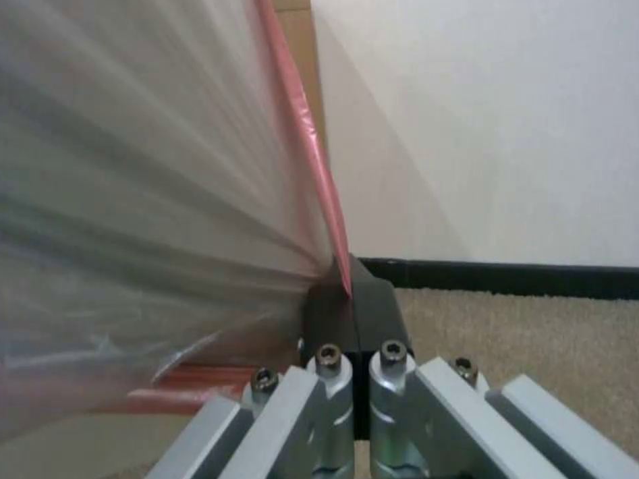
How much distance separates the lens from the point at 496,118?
22.72 inches

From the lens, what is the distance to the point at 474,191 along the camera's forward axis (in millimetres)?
633

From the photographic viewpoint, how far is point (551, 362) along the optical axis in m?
0.552

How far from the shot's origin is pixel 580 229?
23.87 inches

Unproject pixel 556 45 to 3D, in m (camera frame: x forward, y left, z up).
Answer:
(0.518, -0.377, 0.232)

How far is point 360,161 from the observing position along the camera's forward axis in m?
0.676

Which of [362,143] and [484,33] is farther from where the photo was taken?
[362,143]

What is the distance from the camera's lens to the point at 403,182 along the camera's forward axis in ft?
2.187

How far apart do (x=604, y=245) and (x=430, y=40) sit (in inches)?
17.09

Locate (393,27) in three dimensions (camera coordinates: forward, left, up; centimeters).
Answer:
(57.1, -12.9, 27.6)

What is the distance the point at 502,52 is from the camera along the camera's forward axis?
54.0 centimetres

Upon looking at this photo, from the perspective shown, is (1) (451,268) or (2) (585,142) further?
(1) (451,268)

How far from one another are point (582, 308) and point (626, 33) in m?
0.361

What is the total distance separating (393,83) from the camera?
0.605 metres

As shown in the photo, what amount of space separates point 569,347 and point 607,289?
150 mm

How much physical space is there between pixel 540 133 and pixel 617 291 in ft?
0.952

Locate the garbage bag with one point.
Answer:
(131, 200)
